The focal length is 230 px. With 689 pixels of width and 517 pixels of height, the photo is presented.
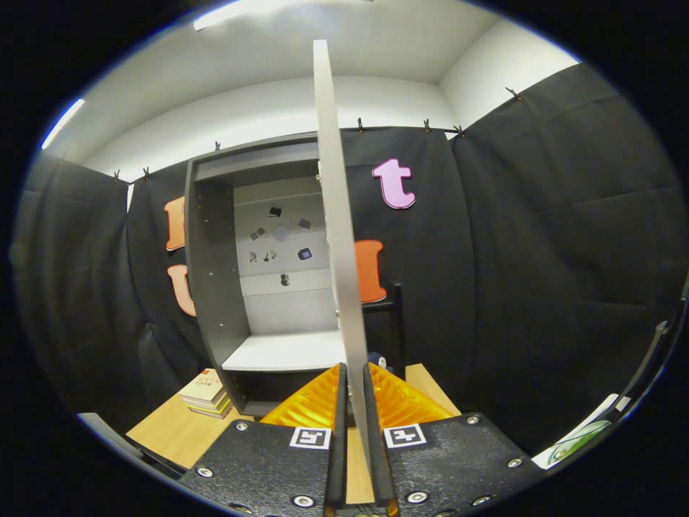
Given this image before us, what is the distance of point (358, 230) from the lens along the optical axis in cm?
94.4

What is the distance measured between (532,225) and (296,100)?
1495 millimetres

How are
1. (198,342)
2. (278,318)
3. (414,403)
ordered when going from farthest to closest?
(198,342), (278,318), (414,403)

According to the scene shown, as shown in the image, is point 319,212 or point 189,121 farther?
point 189,121

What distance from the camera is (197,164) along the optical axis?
1.464 ft

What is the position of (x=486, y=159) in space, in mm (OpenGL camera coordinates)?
(686, 569, -897)

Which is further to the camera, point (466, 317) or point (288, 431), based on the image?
point (466, 317)

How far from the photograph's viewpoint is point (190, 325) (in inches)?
33.13

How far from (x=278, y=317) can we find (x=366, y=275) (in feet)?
1.234

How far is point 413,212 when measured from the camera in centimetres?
96.3

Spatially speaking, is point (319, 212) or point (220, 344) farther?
point (319, 212)

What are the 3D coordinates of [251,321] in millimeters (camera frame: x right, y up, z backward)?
(-295, -223, -677)

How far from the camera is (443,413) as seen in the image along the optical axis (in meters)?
0.070

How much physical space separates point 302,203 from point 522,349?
1.114 m

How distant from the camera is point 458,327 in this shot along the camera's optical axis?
3.078ft

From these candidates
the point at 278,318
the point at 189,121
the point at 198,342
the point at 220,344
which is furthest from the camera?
the point at 189,121

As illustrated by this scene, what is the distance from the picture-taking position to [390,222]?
0.957 metres

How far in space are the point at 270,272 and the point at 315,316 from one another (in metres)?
0.204

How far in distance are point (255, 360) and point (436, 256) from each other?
82.2 cm

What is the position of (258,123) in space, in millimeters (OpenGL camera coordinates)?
(-504, 895, -1079)

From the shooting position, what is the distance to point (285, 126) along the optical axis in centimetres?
109.1

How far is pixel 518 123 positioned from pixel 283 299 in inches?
51.15

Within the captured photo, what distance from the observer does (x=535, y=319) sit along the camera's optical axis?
0.704m
